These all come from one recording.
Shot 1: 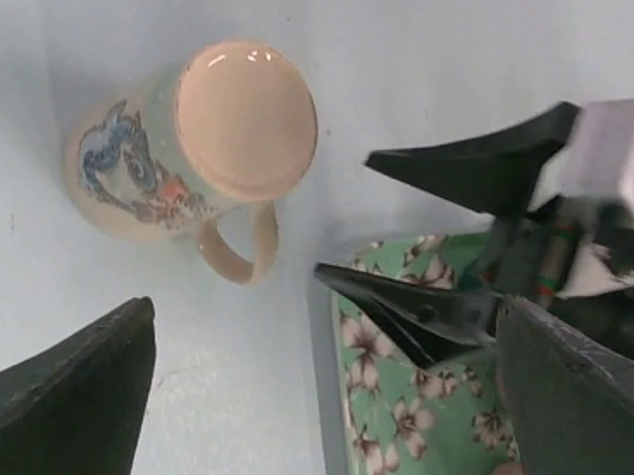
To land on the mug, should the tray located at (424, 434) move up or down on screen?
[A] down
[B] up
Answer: B
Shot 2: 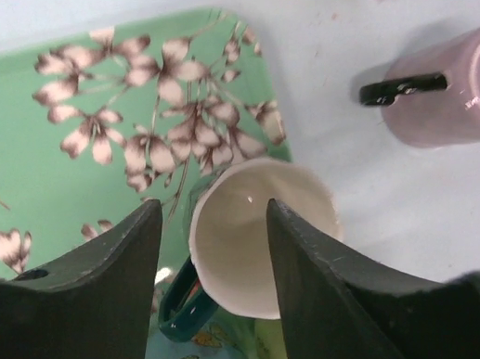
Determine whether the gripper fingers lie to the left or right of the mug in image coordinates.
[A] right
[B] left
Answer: B
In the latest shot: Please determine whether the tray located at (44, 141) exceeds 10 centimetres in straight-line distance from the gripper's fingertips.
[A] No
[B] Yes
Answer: B
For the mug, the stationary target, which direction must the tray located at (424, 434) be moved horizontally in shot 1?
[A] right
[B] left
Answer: B
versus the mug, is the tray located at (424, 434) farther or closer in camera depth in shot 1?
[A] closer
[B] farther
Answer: B
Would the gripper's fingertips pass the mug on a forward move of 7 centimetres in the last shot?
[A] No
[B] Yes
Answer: A
